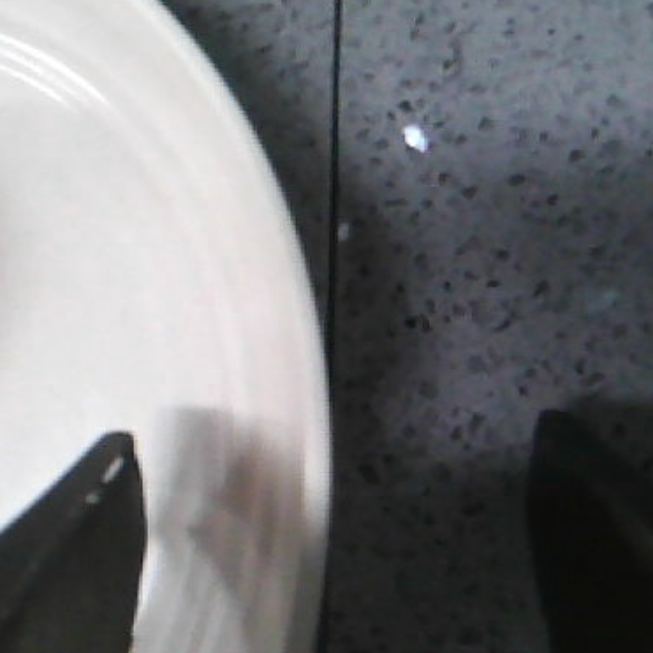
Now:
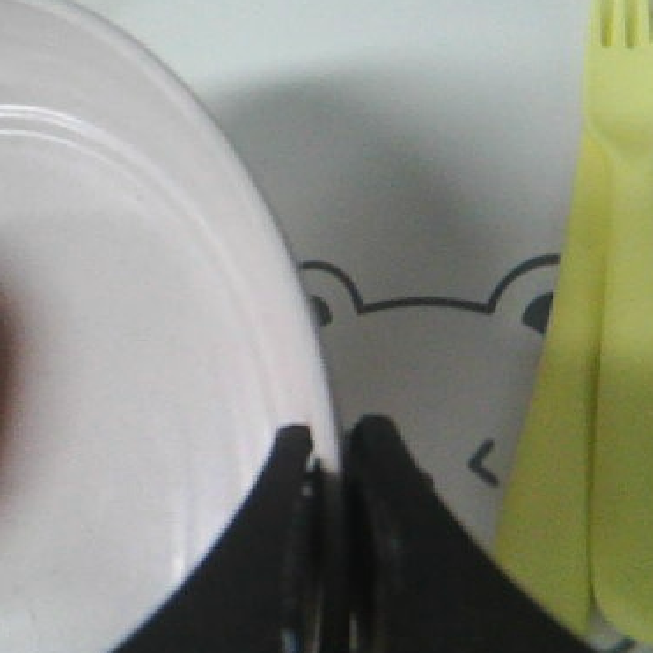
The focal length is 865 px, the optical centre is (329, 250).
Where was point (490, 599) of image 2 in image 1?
on the gripper
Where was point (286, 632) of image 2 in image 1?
on the gripper
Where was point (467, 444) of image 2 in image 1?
out of view
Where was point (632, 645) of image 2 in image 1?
out of view
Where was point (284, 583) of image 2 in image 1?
on the gripper
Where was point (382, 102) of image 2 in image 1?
out of view
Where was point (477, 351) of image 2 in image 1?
out of view
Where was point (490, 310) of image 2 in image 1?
out of view
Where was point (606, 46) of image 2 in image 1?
out of view
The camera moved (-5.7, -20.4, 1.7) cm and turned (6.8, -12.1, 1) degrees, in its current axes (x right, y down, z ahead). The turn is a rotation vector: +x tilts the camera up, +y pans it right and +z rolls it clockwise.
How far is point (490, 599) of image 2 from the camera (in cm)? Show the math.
In image 1: it moves with the camera, so can't triangulate
Estimated depth ≈ 7.2 cm
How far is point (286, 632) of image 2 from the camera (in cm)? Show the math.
In image 1: it moves with the camera, so can't triangulate
Estimated depth ≈ 6.9 cm
